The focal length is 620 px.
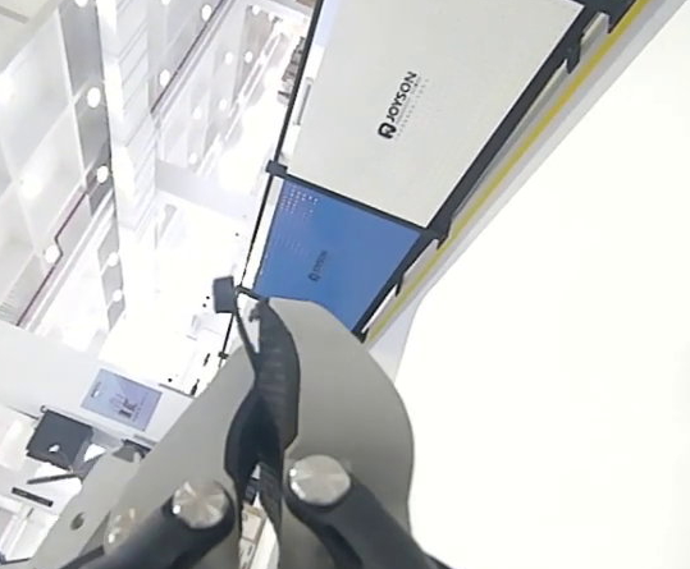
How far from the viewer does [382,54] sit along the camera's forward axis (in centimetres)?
269.2

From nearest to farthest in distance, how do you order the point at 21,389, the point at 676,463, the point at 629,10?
the point at 676,463 → the point at 629,10 → the point at 21,389

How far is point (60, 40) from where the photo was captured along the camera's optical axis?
6.312 metres

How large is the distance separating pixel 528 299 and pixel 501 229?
5.66 inches

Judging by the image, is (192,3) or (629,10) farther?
(192,3)

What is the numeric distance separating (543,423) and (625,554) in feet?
0.374

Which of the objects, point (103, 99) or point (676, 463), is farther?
point (103, 99)

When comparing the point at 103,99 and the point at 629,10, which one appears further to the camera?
the point at 103,99

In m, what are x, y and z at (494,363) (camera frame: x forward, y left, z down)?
(0.474, -0.117, 0.066)

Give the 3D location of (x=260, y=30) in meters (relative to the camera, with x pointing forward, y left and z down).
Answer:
(8.316, 1.192, -3.447)

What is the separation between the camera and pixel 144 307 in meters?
7.084

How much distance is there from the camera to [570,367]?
367 millimetres

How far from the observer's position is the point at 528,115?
276.9cm

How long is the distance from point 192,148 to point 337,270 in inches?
182.84

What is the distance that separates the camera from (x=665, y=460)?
0.861ft

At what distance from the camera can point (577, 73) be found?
2.462 meters

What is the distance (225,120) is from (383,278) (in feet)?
16.460

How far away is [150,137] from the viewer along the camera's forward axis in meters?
7.417

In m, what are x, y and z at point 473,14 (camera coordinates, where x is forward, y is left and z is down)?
(2.489, -0.484, -1.034)

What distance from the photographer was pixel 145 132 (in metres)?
7.359

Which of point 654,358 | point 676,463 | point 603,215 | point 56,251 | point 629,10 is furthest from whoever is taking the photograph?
point 56,251

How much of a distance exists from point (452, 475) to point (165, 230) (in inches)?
293.38

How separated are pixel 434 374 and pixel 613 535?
1.088ft
